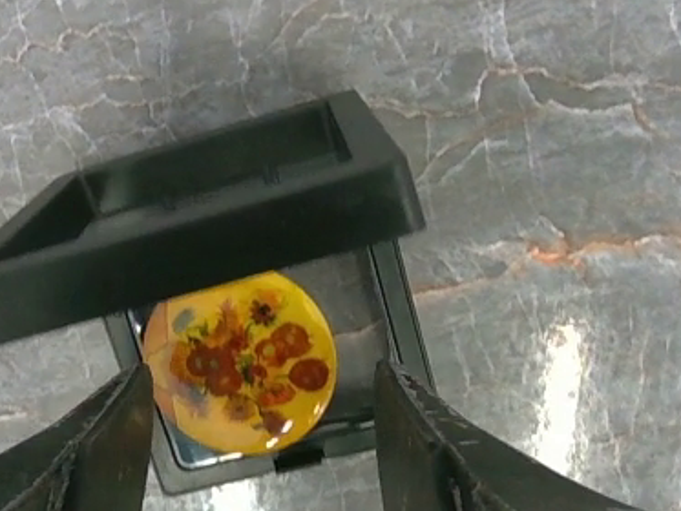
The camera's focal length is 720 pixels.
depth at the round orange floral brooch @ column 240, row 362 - 6 in
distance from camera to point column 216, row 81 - 6 in
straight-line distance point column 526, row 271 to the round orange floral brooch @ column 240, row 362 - 3 in
